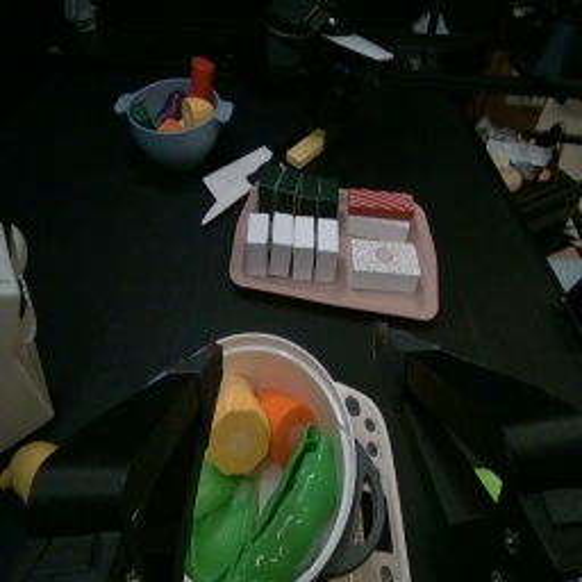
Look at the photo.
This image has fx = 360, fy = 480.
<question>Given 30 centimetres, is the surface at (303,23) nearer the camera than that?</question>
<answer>No.</answer>
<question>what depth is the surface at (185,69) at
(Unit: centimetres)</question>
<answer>The depth is 69.6 centimetres.</answer>
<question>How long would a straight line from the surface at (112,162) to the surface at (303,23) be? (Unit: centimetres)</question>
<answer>About 31.8 centimetres apart.</answer>
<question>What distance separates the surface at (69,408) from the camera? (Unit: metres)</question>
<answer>I'd say 0.325 metres.</answer>
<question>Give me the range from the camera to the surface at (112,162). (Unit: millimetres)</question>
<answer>About 534 millimetres from the camera.</answer>
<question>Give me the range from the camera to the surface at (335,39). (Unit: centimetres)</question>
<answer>44.4 centimetres, roughly.</answer>
